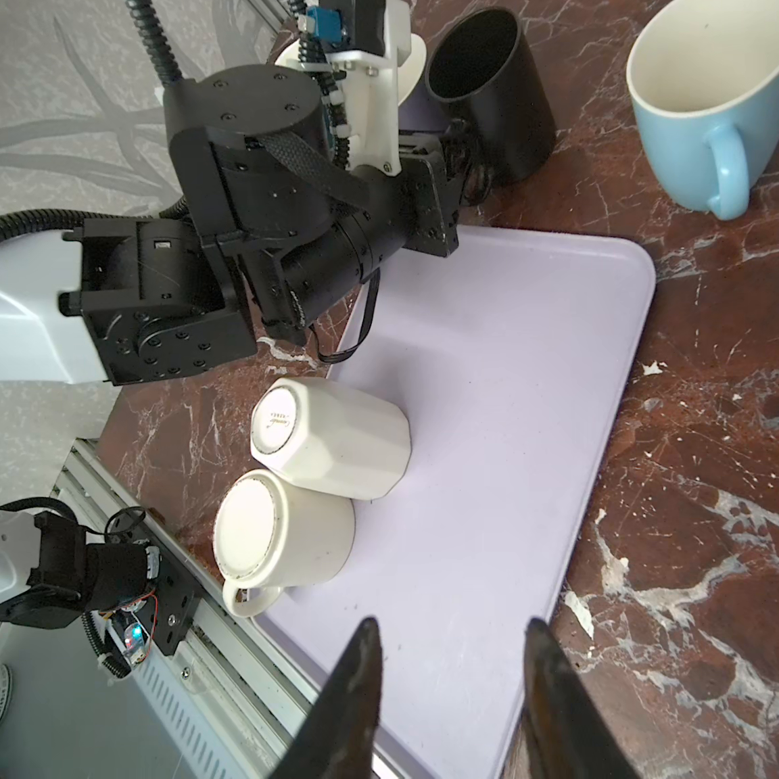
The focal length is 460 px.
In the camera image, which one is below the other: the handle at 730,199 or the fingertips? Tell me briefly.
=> The fingertips appear below the handle at 730,199 in the camera image.
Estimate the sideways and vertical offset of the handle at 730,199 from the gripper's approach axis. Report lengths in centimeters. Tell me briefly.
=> The gripper should go 14.7 cm right and 5.9 cm up.
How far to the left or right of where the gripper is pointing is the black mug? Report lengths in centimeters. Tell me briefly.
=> That's 5.3 cm right.
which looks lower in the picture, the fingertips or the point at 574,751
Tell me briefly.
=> In the picture, the point at 574,751 appears lower than the fingertips.
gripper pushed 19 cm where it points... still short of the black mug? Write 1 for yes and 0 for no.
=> 1
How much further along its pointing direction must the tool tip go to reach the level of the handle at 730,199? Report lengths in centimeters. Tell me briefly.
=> 19.2 cm from the fingertips.
